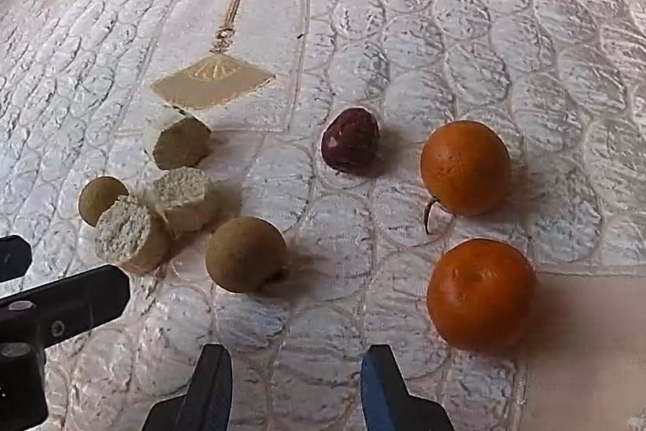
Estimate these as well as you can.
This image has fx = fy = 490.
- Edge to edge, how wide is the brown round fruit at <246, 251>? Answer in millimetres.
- 29 millimetres
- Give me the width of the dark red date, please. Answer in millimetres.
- 22 millimetres
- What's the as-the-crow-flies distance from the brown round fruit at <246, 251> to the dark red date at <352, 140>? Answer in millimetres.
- 59 millimetres
